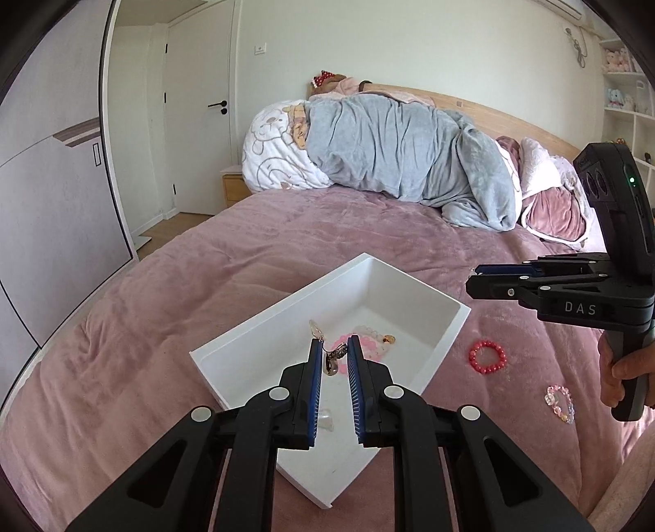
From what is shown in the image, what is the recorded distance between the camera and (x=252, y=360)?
10.68 inches

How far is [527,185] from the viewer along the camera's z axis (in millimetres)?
692

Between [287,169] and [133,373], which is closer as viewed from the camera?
[133,373]

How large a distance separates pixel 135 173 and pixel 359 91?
1.901 metres

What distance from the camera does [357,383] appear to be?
3.32 inches

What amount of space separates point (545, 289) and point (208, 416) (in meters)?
0.168

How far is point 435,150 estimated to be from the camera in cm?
77.6

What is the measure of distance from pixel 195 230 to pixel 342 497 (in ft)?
2.022

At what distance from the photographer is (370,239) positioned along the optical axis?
0.642 meters

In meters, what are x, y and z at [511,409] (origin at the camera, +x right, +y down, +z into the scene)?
(0.252, 0.176, 0.249)

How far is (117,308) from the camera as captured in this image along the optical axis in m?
0.319

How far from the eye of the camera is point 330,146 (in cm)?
80.8

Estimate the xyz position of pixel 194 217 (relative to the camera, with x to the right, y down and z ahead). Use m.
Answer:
(-1.281, -0.610, 2.075)

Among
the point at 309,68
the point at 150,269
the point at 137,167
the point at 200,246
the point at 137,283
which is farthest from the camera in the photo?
the point at 137,167

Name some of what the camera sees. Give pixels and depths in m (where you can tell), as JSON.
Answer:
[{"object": "clear drop earring", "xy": [315, 327]}, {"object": "white tray", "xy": [280, 307], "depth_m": 0.280}, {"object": "pink bracelet", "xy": [368, 352]}, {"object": "pastel bead bracelet", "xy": [552, 395]}, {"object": "amber charm", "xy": [389, 338], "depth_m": 0.377}, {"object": "grey blanket roll", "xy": [389, 147], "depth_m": 0.806}]

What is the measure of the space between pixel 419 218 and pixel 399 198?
0.592 ft

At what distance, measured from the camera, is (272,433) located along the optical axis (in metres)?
0.058

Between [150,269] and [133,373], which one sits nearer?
[133,373]
